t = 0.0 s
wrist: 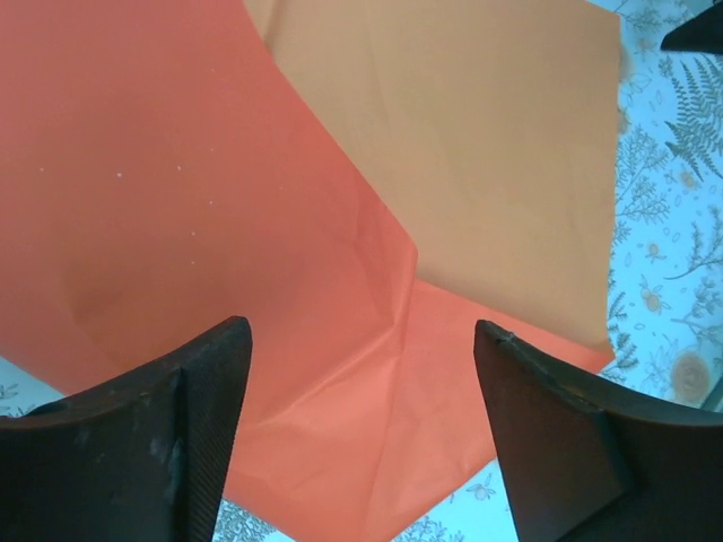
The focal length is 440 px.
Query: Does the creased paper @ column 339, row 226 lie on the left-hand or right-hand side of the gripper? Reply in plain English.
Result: Left, that's it.
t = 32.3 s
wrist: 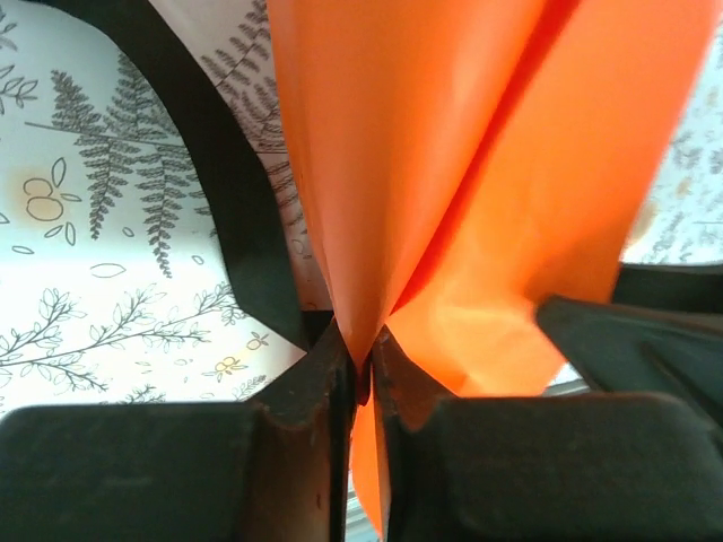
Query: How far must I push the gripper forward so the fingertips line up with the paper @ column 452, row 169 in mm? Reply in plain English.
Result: Still 44 mm.
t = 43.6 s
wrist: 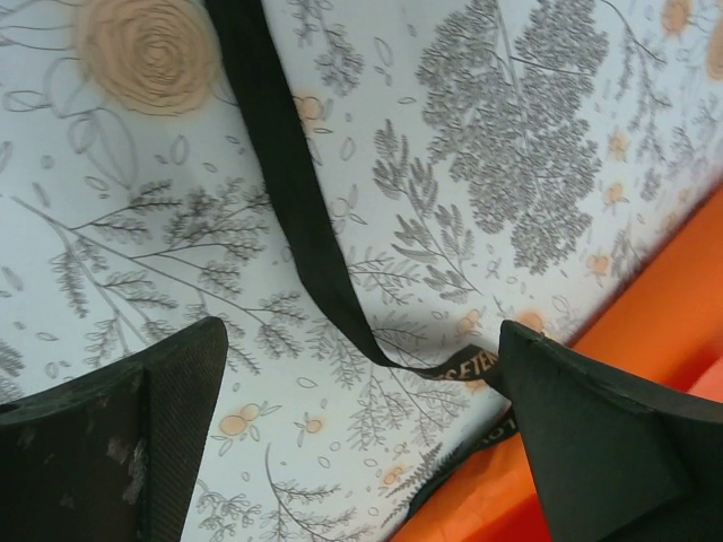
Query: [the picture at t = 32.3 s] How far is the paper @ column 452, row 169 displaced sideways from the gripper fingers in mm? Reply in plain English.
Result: Roughly 31 mm right for the paper @ column 452, row 169.
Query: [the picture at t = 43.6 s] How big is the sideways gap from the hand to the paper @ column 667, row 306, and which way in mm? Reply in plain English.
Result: 194 mm right, roughly.
